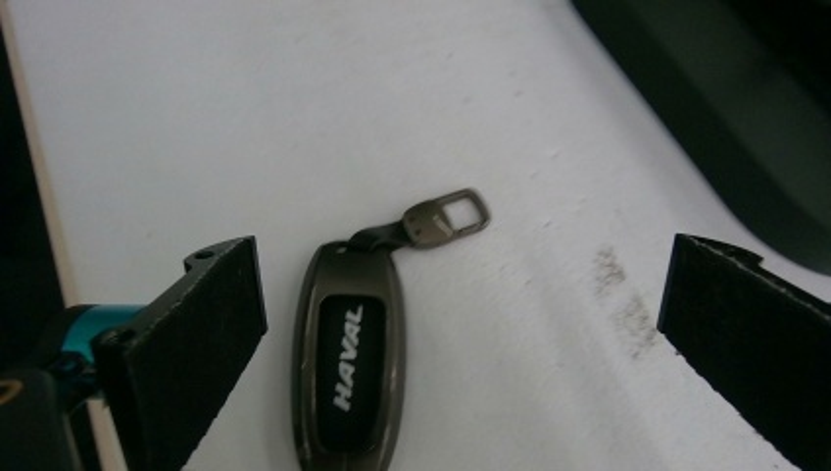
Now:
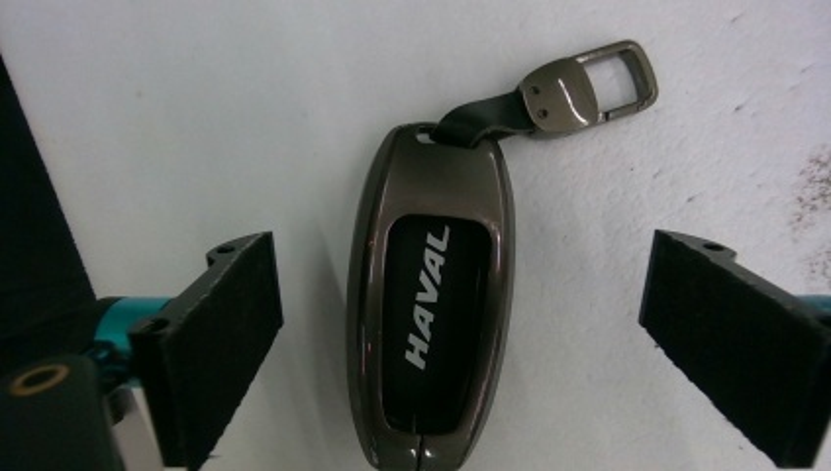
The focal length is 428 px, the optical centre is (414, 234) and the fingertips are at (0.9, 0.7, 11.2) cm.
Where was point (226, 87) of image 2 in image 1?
[209, 228]
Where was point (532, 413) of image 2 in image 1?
[435, 448]
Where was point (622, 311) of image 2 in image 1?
[492, 362]
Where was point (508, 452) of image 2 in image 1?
out of view
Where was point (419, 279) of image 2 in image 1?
[342, 343]
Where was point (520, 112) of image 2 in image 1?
[403, 232]
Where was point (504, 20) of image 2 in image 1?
[391, 181]
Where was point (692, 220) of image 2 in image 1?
[532, 296]
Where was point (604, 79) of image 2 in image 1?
[458, 212]
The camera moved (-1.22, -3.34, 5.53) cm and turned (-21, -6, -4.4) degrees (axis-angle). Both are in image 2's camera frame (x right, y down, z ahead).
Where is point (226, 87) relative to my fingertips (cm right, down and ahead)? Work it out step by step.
Match in image 1: (209, 228)
Lens distortion: small
With the camera's turn undone = (209, 228) rotated by (21, 6, 4.4) degrees = (255, 52)
Disparity in y = 52 − 87 = -35 px
Pixels from centre = 52 − 234 = -182 px
Depth = (focal length × move down − pixels from centre × move ahead) ÷ disparity = (428 × (-3.34) − (-182) × 5.53) ÷ (-35) = (-1429.52 − (-1006.46)) ÷ (-35) = -423.06 ÷ (-35) = 12.1 cm
Right of the camera = (x − centre x) × depth ÷ focal length = (226 − 414) × 12.1 ÷ 428 = -5.3 cm
Down from the camera = (y − centre y) × depth ÷ focal length = (87 − 234) × 12.1 ÷ 428 = -4.2 cm
From the fingertips = (right, down, depth) − fingertips = (-5.3, -4.2, 12.1) − (0.9, 0.7, 11.2) = (-6.2, -4.9, 0.9) cm
Between the fingers? no
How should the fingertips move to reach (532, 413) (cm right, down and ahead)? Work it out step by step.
Match in image 1: (435, 448)
Lens distortion: small
With the camera's turn undone = (435, 448) rotated by (21, 6, 4.4) degrees = (467, 279)
Disparity in y = 279 − 413 = -134 px
Pixels from centre = 279 − 234 = 45 px
Depth = (focal length × move down − pixels from centre × move ahead) ÷ disparity = (428 × (-3.34) − 45 × 5.53) ÷ (-134) = (-1429.52 − 248.85) ÷ (-134) = -1678.37 ÷ (-134) = 12.5 cm
Right of the camera = (x − centre x) × depth ÷ focal length = (532 − 414) × 12.5 ÷ 428 = 3.4 cm
Down from the camera = (y − centre y) × depth ÷ focal length = (413 − 234) × 12.5 ÷ 428 = 5.2 cm
From the fingertips = (right, down, depth) − fingertips = (3.4, 5.2, 12.5) − (0.9, 0.7, 11.2) = (2.5, 4.5, 1.3) cm
Between the fingers? no
